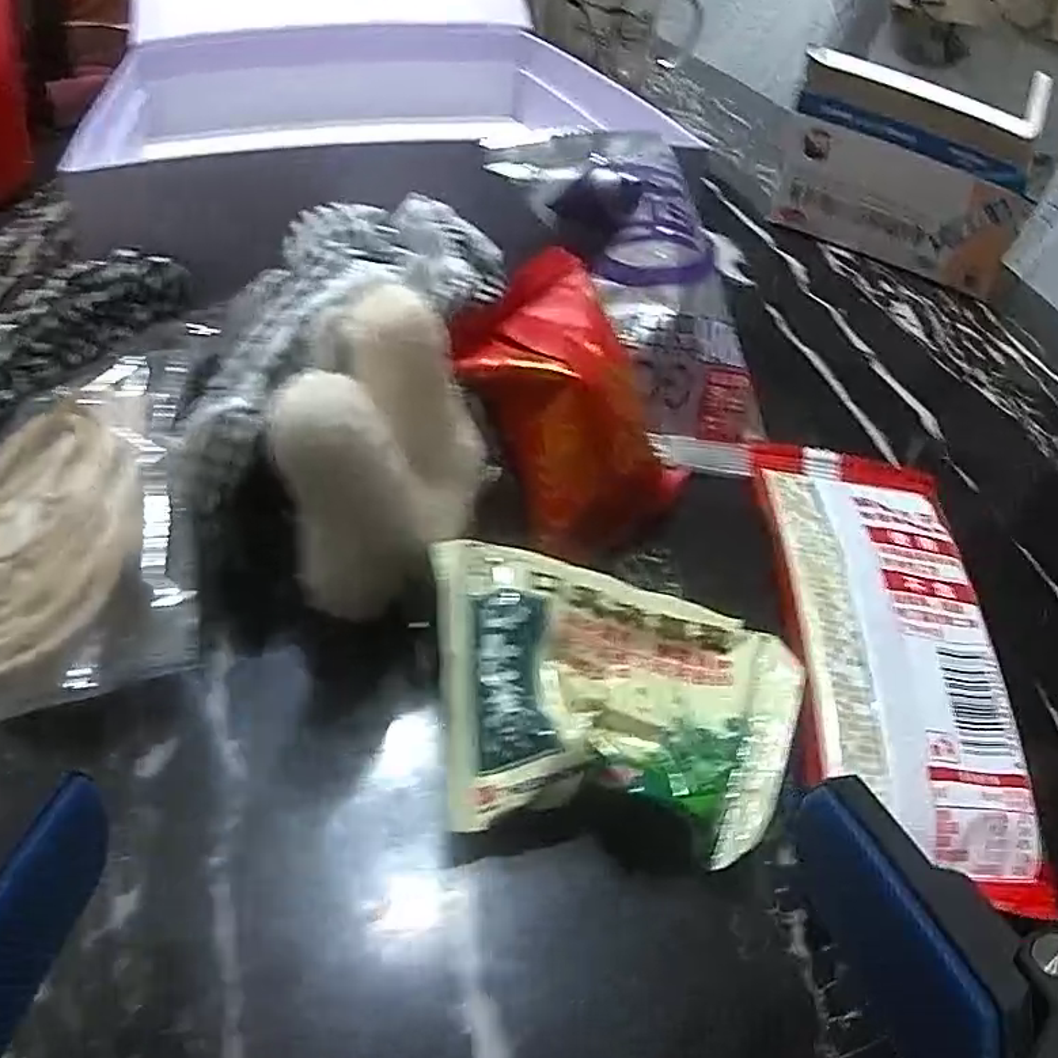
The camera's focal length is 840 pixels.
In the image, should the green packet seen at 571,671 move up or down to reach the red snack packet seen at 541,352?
Up.
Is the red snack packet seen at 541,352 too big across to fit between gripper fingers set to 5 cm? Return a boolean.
False
